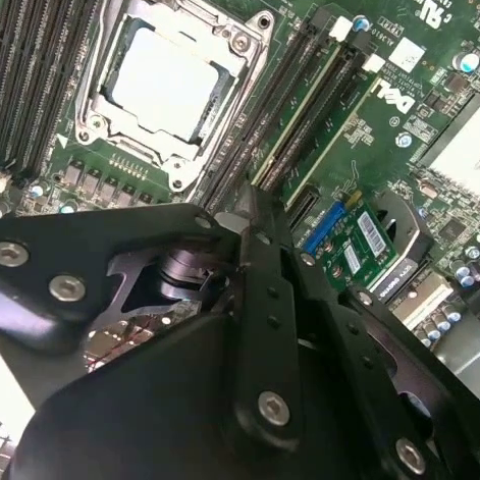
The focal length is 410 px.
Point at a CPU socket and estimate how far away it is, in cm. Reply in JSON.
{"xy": [171, 74], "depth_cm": 19.3}
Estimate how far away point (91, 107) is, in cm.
20.4
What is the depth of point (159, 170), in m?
0.226
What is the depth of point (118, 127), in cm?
21.0
